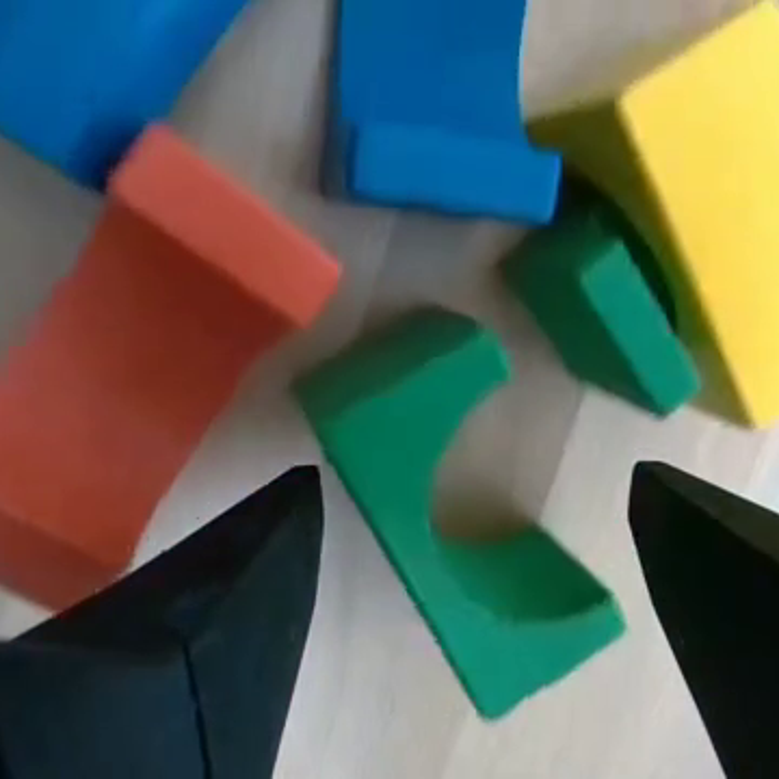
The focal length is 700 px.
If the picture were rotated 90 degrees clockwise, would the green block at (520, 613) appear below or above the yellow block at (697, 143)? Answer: above
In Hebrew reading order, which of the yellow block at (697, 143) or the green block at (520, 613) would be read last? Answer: the green block
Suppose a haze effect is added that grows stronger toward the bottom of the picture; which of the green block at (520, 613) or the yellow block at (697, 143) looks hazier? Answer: the green block
